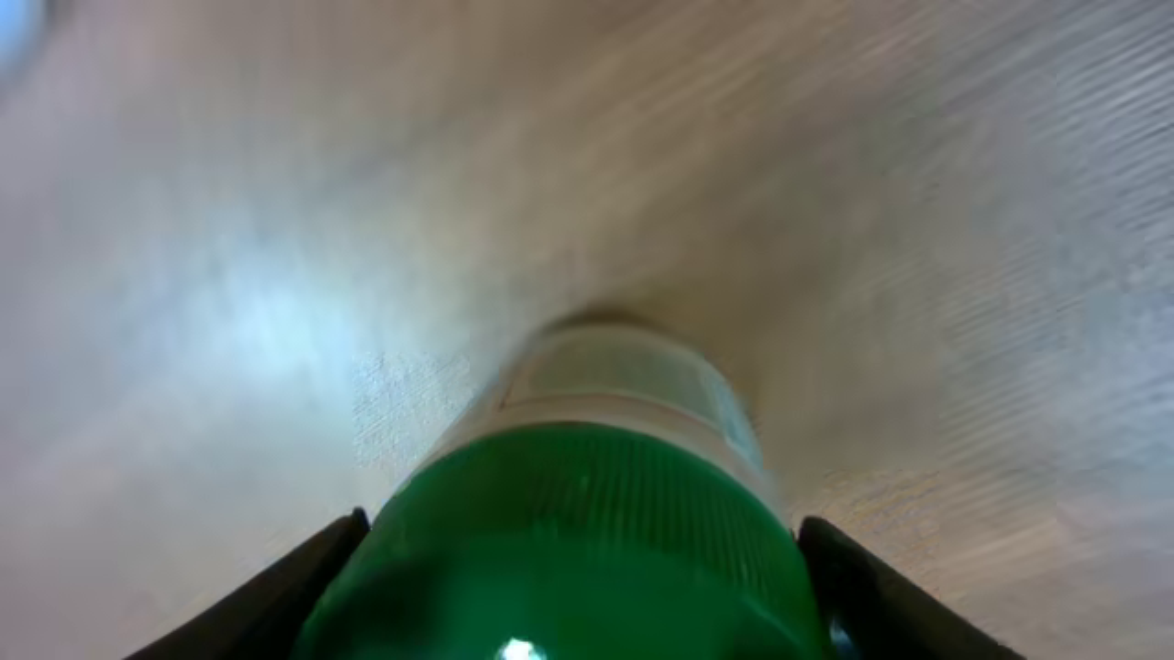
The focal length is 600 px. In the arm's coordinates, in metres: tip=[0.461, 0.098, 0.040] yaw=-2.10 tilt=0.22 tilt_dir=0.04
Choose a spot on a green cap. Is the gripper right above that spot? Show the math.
Green cap: at (587, 534)
Spot straight below the gripper: (607, 420)
Offset right in the image ≈ 0.005 m (measured in the arm's xy plane; from this camera angle, the point appears left of the landing spot)
Offset up in the image ≈ 0.020 m (measured in the arm's xy plane; from this camera angle, the point appears below the landing spot)
Image right, in the arm's axes = (cos(yaw), sin(yaw)) = (cos(-2.10), sin(-2.10)) = (-0.505, -0.863)
Image up, in the arm's axes = (-sin(yaw), cos(yaw)) = (0.863, -0.505)
Move = offset right * image right + offset up * image up = 0.005 * (-0.505, -0.863) + 0.020 * (0.863, -0.505) = (0.015, -0.014) m
Target = tip + move = (0.461, 0.098) + (0.015, -0.014) = (0.476, 0.084) m
Distance to move = sqrt(0.015^2 + (-0.014)^2) = 0.021 m
Lined up (within 0.02 m)? 0.021 >= 0.02, so no
